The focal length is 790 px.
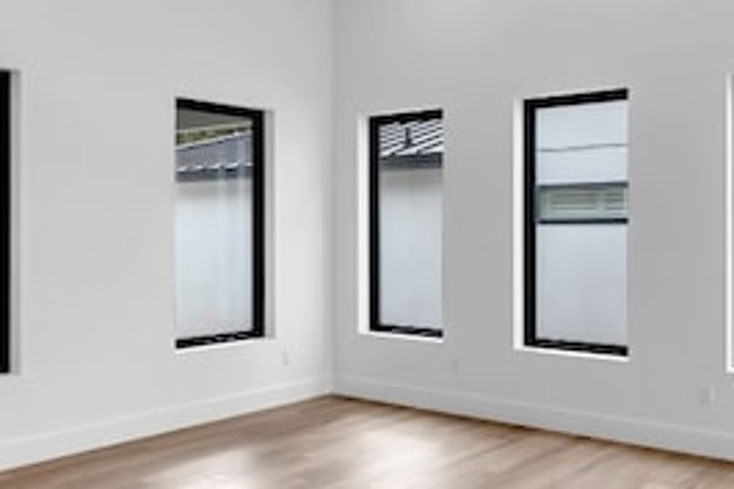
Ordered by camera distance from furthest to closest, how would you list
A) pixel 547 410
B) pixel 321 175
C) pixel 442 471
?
pixel 321 175 → pixel 547 410 → pixel 442 471

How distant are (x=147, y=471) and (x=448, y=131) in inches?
122

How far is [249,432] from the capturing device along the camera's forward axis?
5.58 metres

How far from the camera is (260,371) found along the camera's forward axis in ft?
20.6

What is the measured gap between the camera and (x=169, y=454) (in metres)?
5.11

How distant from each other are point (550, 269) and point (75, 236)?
3.18 meters

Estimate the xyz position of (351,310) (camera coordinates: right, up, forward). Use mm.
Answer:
(-83, -545, 6661)

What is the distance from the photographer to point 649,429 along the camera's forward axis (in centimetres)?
487

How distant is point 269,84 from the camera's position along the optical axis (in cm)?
632

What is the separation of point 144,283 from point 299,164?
165 cm

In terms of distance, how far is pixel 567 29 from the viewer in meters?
5.29

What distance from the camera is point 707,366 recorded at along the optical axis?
4617mm

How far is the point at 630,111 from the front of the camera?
4.98 m

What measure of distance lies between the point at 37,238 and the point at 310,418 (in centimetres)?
221

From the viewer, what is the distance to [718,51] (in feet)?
15.0

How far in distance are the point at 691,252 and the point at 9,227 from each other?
4127 millimetres

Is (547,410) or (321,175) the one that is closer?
(547,410)

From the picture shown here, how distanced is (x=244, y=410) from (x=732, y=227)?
3747mm

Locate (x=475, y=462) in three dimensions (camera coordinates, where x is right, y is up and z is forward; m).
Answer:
(0.67, -1.30, 4.68)

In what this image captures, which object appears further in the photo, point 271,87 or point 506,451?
point 271,87

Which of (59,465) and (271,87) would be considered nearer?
(59,465)

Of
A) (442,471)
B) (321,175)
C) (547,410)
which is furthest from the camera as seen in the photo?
(321,175)

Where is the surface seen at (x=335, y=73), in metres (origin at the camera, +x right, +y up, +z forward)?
(-0.23, 1.46, 6.76)
